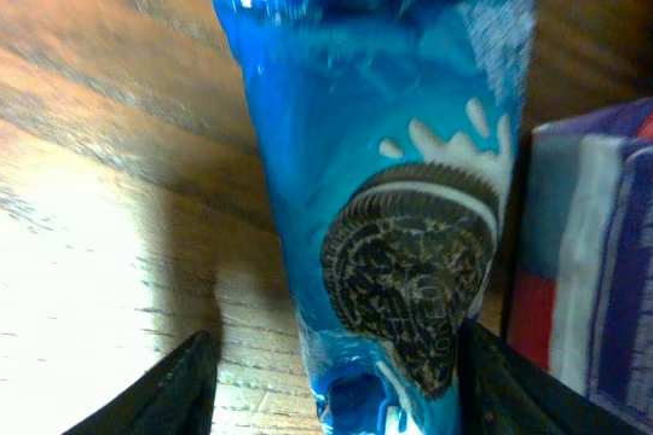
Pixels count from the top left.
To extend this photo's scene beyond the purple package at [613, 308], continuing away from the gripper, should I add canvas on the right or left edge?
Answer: right
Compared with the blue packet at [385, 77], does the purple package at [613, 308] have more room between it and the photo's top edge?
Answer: yes
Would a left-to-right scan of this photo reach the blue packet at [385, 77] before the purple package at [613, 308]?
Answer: yes
